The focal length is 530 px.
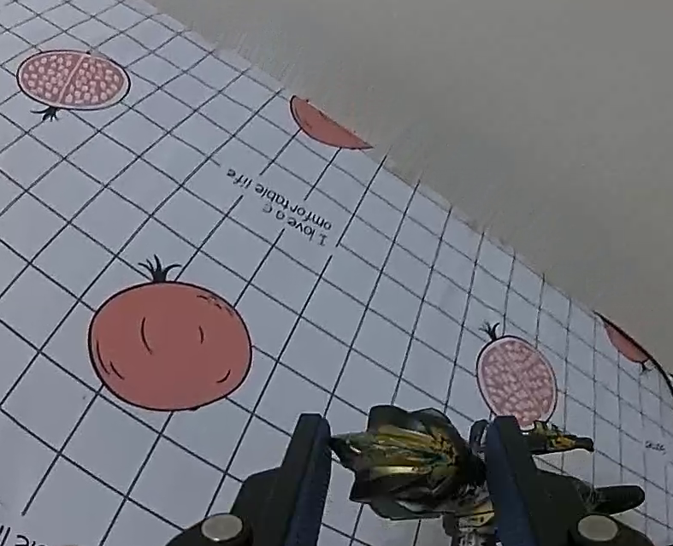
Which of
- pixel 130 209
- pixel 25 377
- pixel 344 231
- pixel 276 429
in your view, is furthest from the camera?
pixel 344 231

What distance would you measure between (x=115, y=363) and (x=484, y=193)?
297 mm

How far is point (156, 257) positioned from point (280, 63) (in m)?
0.218

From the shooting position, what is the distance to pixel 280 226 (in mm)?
280

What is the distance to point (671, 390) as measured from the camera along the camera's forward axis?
1.192ft

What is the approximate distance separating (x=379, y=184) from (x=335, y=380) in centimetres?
15.3

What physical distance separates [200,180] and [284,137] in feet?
0.246

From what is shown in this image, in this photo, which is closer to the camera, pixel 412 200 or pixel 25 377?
pixel 25 377

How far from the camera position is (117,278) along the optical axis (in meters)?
0.217

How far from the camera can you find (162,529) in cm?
16.6

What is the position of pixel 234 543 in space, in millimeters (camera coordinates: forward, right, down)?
(72, -17, 41)

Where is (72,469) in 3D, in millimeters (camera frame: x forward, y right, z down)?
(163, -97, 68)

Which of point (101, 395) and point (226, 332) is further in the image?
point (226, 332)

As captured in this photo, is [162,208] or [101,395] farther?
[162,208]

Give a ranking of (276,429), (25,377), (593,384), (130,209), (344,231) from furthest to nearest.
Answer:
(593,384) > (344,231) > (130,209) > (276,429) > (25,377)

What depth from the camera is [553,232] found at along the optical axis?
1.306 feet

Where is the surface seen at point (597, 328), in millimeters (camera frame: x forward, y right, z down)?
(373, 202, 42)

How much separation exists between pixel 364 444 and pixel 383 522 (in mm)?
114

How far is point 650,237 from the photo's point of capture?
1.313ft

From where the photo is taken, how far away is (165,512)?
0.170m

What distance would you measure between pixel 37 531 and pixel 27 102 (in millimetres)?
218

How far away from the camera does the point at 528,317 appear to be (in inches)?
13.32

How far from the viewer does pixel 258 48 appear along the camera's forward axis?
0.379 metres
